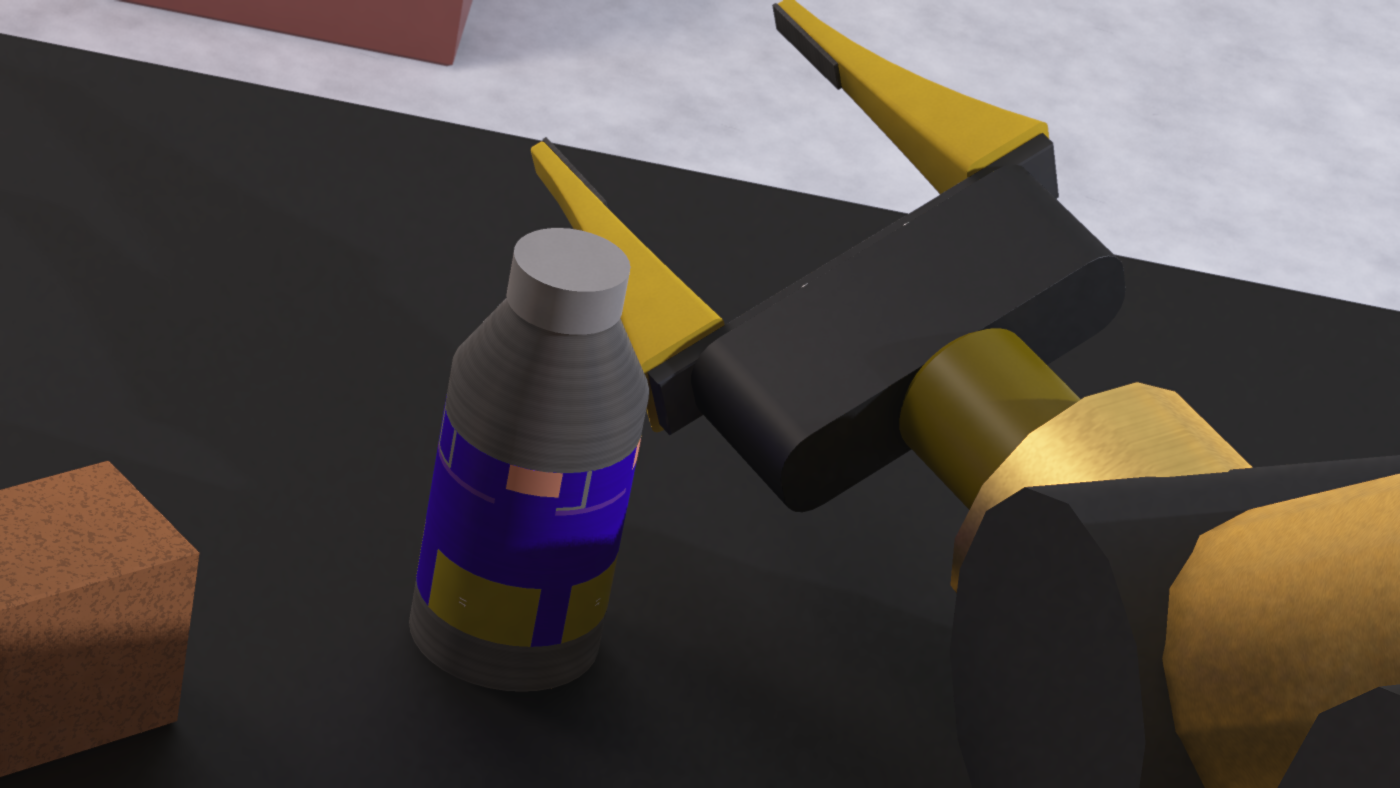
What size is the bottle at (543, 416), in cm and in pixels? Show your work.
True span ≈ 12.6 cm
Edges: (495, 688), (577, 230)
Span in the image = sqrt((577 - 495)^2 + (688 - 230)^2) = 465 px
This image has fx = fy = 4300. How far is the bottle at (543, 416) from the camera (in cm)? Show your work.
Distance = focal length * true span / span in the image = 4300 * 12.6 / 465 = 116.5 cm
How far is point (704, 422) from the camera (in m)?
1.261
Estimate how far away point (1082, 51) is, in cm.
292.2
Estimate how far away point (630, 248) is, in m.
1.193
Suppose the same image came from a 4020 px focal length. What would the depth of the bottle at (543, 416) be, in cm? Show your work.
Distance = focal length * true span / span in the image = 4020 * 12.6 / 465 = 108.9 cm
